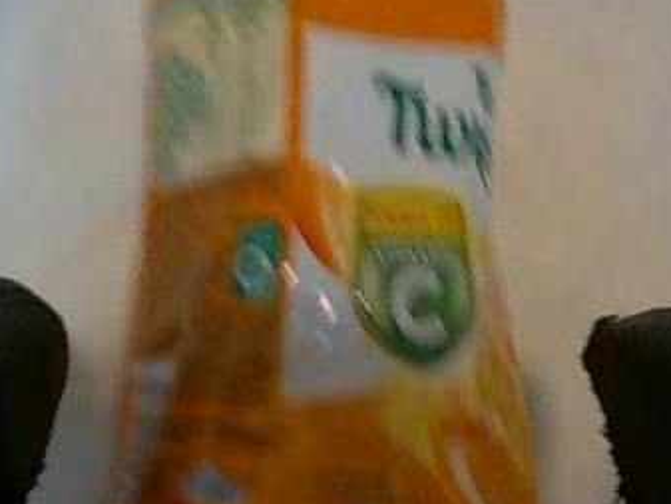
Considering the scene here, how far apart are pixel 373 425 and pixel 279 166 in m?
0.033

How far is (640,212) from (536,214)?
0.021 meters

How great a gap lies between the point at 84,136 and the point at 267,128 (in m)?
0.055

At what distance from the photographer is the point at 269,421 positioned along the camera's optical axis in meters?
0.091

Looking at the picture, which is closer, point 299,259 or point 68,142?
point 299,259

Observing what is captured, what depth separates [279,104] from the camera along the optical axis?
0.330ft

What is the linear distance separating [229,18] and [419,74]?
26 millimetres

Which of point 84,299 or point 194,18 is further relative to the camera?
point 84,299

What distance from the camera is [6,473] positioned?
7.5cm

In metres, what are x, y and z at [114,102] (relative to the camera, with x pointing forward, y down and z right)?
(0.144, -0.027, -0.040)

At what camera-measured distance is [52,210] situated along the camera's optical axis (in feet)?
0.447

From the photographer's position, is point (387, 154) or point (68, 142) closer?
point (387, 154)

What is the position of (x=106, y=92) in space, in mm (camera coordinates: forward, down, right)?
(144, -29, -42)

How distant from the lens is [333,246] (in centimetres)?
9.7

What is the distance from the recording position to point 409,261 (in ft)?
0.325

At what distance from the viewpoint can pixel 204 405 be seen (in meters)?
0.093

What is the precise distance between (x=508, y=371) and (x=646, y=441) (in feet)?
0.069

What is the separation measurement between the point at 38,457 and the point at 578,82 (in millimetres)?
123

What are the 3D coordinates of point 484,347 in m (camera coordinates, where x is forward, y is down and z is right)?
(0.102, 0.012, 0.018)

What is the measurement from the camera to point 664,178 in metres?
0.159

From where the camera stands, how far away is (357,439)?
0.092 metres
